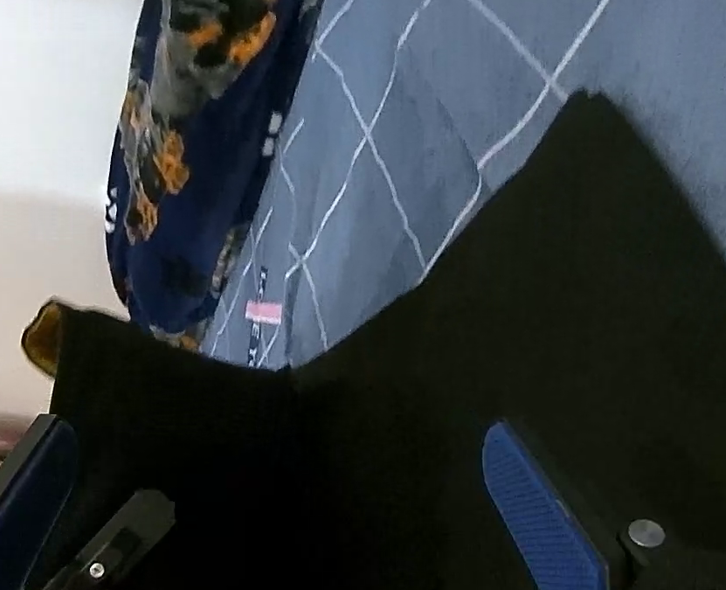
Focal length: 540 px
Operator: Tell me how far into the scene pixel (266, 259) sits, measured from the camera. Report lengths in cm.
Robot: Around 53.2 cm
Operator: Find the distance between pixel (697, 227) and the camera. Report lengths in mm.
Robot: Around 139 mm
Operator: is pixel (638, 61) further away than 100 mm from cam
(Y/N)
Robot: Y
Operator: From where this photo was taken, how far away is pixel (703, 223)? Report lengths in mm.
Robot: Around 148 mm
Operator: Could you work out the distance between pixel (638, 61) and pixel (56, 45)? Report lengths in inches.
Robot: Around 26.4 in
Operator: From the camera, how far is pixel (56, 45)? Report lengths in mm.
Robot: Around 555 mm
